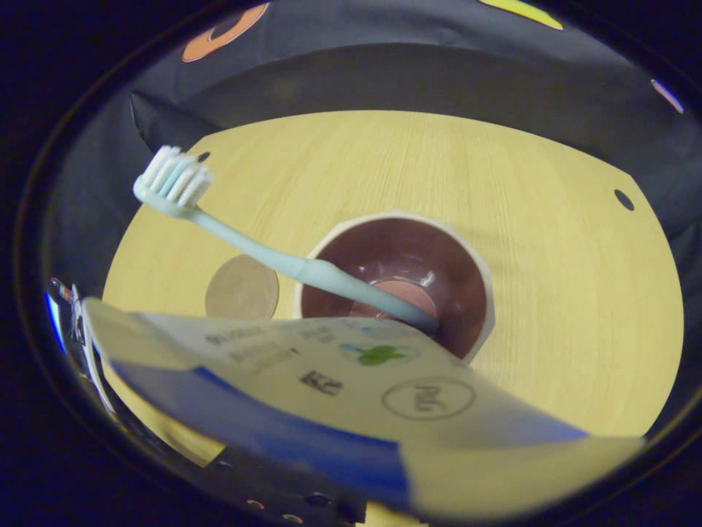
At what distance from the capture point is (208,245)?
226 millimetres

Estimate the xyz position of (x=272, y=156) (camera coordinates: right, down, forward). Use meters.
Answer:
(-0.113, -0.162, 0.274)

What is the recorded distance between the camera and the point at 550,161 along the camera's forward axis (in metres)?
0.202

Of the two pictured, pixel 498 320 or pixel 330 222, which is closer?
pixel 498 320

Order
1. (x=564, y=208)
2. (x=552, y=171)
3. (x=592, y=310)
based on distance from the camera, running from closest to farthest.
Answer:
1. (x=592, y=310)
2. (x=564, y=208)
3. (x=552, y=171)

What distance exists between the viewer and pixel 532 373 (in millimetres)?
120

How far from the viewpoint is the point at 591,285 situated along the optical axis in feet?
0.433

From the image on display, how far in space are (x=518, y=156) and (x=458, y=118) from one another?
0.402 feet

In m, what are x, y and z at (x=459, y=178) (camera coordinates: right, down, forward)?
(0.108, -0.101, 0.208)

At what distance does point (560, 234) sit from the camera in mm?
161

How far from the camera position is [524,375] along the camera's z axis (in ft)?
0.400

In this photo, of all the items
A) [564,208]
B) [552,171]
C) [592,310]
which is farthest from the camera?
[552,171]

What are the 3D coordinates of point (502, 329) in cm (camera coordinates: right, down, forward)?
(11.1, 5.7, 14.2)

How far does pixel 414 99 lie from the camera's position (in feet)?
0.889

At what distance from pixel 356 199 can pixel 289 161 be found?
12.3 cm

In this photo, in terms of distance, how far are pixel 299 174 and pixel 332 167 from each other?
1.50 inches

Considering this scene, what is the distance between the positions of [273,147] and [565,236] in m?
0.386

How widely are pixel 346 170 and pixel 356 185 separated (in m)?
0.030

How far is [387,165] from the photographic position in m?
0.231

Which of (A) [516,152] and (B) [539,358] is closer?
(B) [539,358]

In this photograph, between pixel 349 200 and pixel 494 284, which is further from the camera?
pixel 349 200

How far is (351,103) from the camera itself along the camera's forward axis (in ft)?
1.012

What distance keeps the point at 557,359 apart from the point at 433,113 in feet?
1.299
